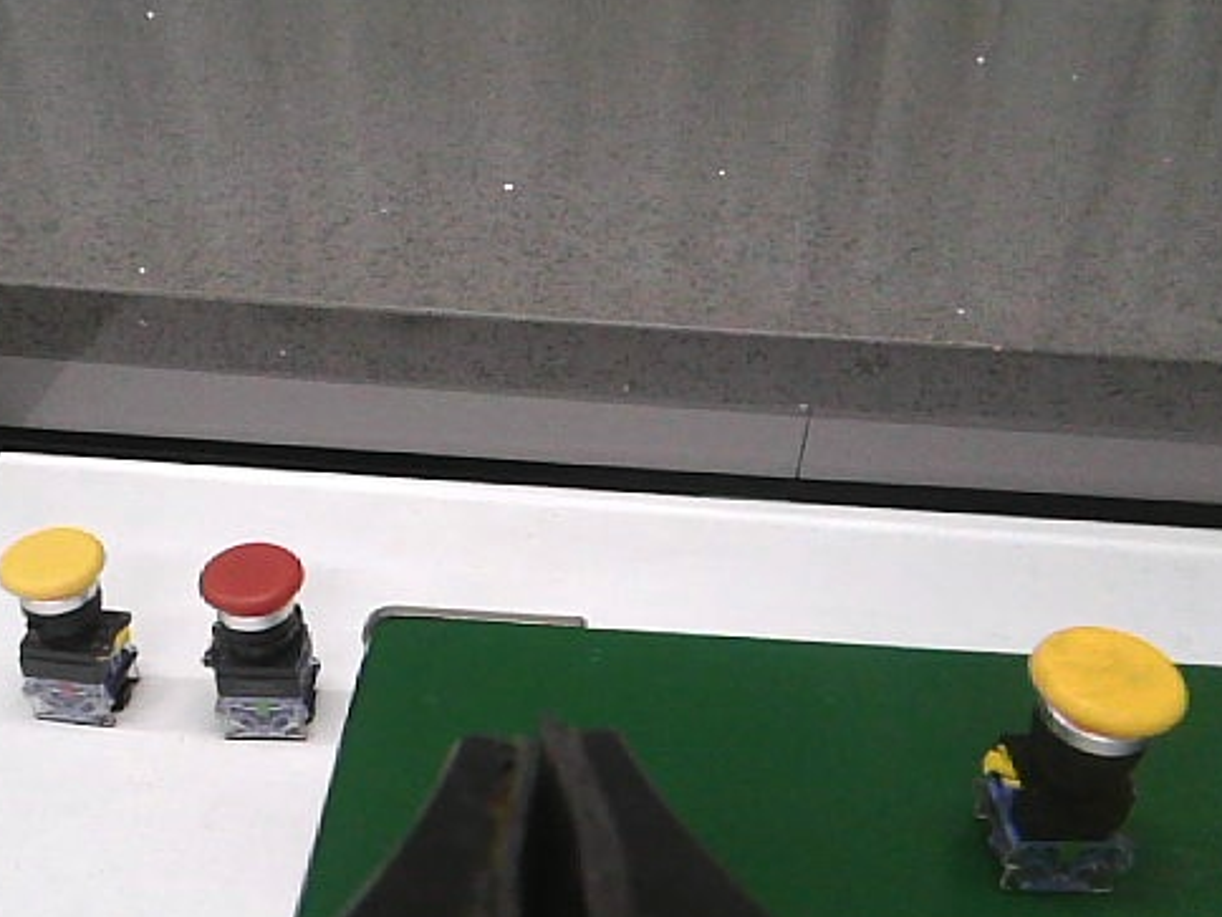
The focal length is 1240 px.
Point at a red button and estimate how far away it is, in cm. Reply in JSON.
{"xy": [251, 579], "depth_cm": 46.0}
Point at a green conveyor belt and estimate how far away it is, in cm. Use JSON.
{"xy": [816, 764], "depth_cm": 39.9}
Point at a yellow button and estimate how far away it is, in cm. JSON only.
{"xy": [1109, 680], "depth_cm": 34.5}
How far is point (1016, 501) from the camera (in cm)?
62.2
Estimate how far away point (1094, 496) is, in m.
0.615
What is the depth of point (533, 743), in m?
0.109
